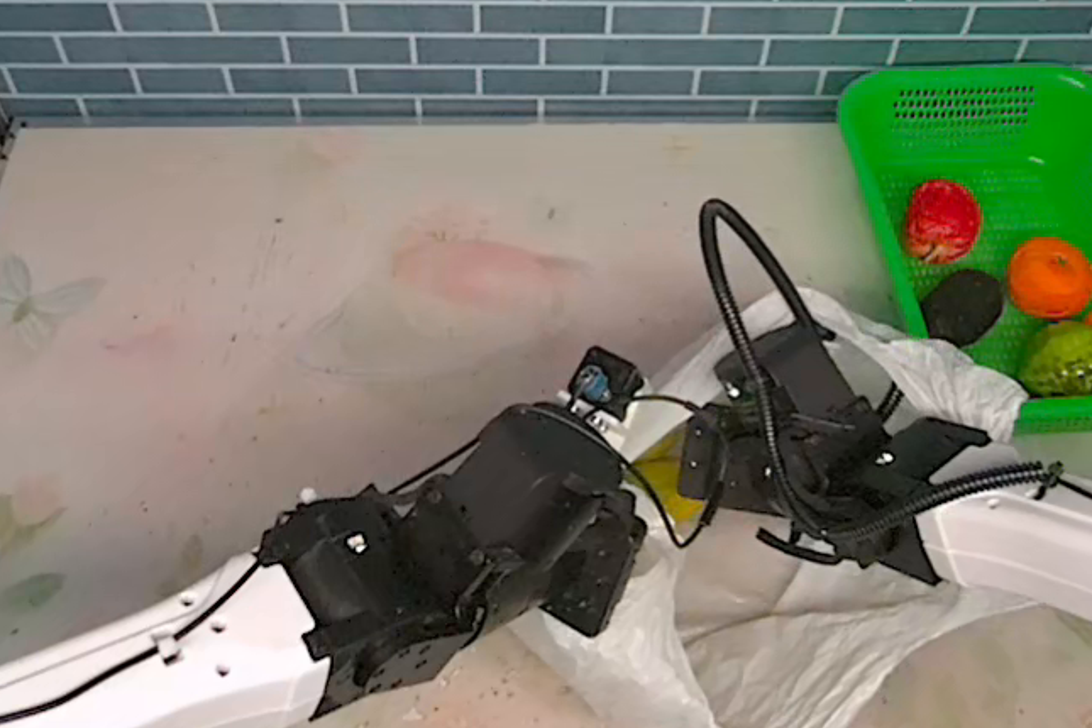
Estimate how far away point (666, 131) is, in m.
1.24
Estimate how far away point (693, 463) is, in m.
0.85
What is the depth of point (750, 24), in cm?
119.0
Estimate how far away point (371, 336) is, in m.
1.09
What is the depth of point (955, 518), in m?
0.62
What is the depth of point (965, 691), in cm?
88.5
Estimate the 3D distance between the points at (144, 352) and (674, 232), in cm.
48.7
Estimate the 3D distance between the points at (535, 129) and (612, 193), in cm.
12.0
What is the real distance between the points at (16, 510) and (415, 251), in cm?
39.5
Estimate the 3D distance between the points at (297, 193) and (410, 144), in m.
0.13
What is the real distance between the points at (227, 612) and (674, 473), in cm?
41.8
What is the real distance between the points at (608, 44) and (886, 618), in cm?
62.7
